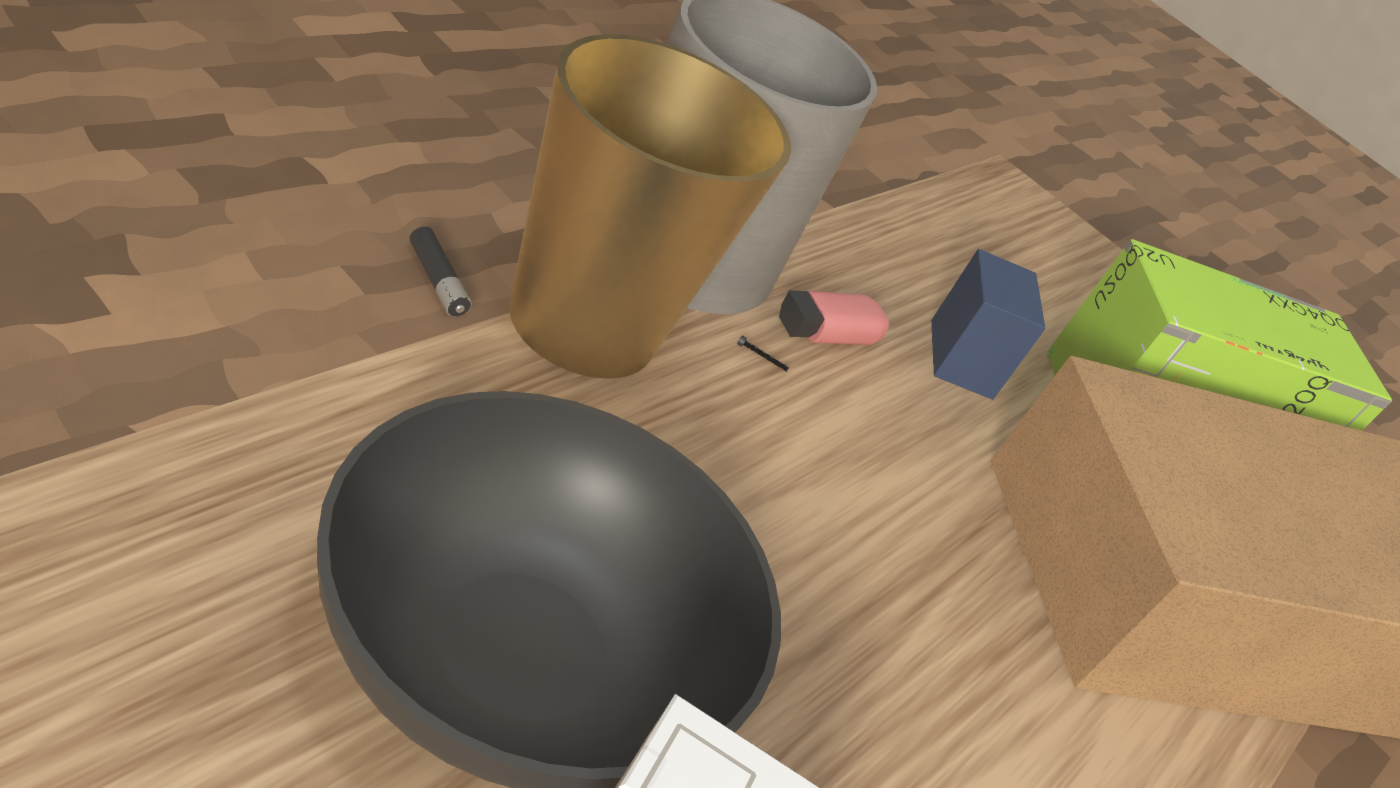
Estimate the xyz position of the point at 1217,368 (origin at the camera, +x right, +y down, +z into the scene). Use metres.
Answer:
(0.237, -0.012, 0.575)

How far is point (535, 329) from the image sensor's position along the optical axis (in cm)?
49.3

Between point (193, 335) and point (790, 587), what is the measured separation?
9.03 inches

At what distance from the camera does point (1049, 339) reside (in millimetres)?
665

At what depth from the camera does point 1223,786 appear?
470 millimetres

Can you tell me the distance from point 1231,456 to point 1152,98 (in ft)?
1.920

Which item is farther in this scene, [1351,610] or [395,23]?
[395,23]

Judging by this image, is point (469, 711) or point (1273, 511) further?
point (1273, 511)

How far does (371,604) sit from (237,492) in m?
0.064

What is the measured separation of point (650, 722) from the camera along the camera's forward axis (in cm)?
38.0

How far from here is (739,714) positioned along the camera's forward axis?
0.350 meters

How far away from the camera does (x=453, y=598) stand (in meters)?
0.394

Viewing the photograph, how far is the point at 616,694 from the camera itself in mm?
390

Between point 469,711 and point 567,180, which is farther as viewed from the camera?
point 567,180

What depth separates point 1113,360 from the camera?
59.1cm

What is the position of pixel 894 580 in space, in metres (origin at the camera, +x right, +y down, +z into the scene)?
(0.075, 0.072, 0.483)

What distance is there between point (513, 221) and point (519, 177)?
36mm
